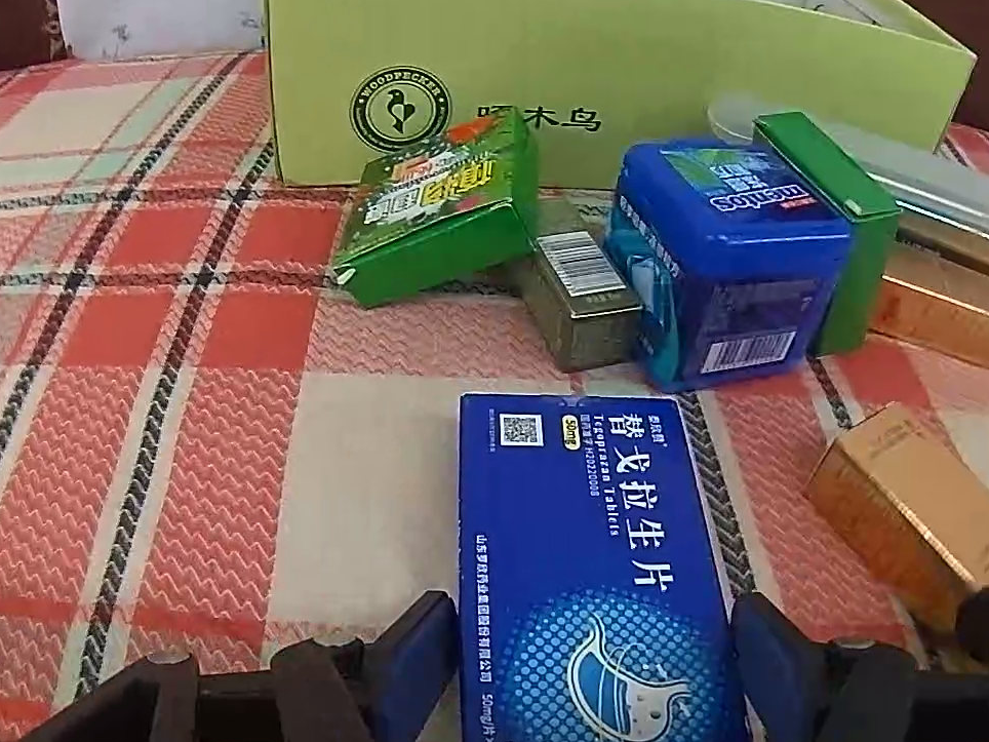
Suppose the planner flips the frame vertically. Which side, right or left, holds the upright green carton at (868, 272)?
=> right
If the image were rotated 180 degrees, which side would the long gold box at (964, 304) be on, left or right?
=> left
